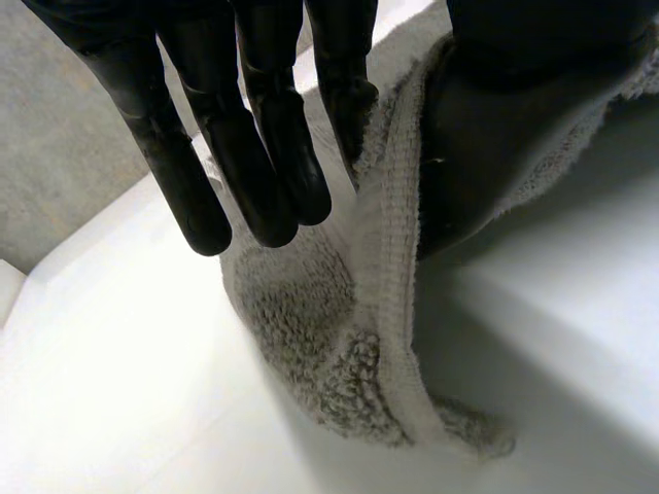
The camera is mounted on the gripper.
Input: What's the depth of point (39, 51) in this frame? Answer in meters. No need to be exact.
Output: 0.51 m
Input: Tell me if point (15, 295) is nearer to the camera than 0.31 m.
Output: no
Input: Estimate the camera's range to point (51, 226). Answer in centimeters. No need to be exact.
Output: 59 cm
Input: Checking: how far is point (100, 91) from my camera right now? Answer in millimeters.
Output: 554 mm
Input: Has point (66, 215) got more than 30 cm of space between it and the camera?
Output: yes
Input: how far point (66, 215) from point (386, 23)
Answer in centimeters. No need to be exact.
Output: 54 cm
